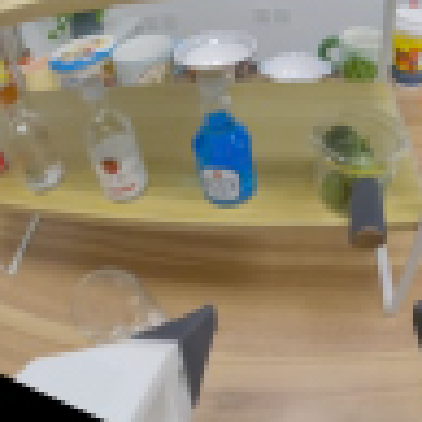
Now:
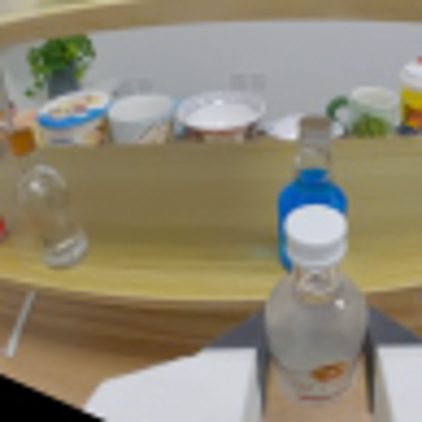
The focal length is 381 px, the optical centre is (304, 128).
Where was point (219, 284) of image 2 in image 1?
[153, 206]
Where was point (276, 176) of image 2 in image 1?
hidden
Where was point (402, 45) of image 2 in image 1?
out of view
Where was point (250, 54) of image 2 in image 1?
out of view
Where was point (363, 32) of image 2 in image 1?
out of view
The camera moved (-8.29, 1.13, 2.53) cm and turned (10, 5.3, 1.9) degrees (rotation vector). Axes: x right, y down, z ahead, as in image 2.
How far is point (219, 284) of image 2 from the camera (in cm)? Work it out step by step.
Same point in image 1: (153, 206)
Lens distortion: too large to triangulate
Depth by eye ≈ 21.7 cm
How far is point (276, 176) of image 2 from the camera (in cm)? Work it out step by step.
Same point in image 1: hidden, so can't triangulate
Depth by eye ≈ 32.7 cm
